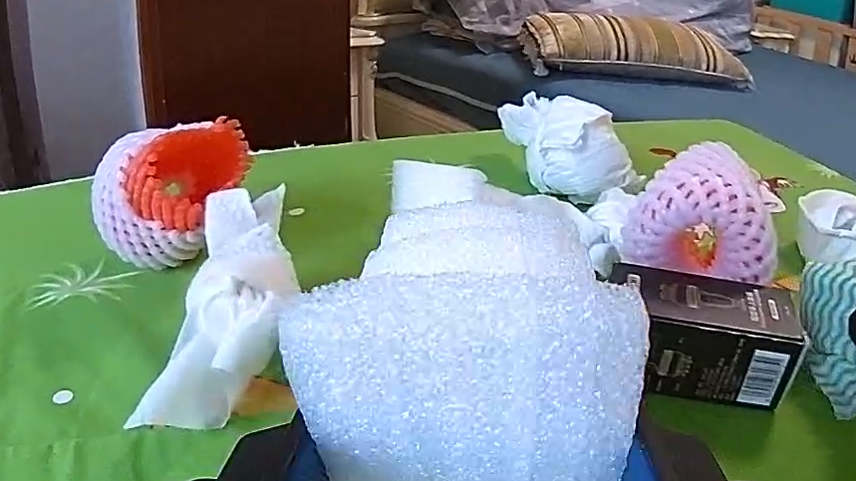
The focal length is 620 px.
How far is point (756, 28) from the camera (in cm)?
314.6
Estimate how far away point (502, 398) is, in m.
0.093
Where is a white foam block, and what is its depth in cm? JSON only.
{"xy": [463, 381], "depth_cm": 9.2}
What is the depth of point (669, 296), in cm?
24.6
